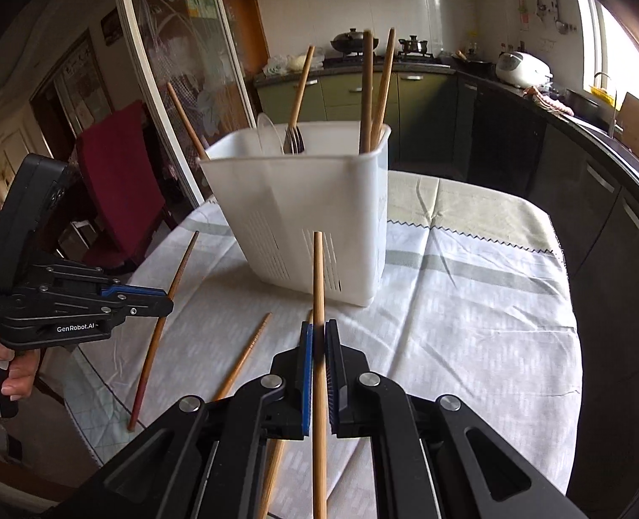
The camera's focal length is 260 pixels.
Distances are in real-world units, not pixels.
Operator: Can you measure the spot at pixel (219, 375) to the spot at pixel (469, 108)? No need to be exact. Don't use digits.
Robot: One hundred sixty-eight centimetres.
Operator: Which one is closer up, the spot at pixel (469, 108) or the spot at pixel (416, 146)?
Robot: The spot at pixel (469, 108).
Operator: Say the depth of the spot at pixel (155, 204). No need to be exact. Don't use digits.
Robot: One hundred ten centimetres.
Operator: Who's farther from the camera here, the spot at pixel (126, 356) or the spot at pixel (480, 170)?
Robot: The spot at pixel (480, 170).
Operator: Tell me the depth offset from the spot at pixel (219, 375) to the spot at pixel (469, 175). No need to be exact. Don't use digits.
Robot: One hundred seventeen centimetres.
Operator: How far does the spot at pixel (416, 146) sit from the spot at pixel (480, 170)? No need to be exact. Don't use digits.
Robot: Fifty-four centimetres.
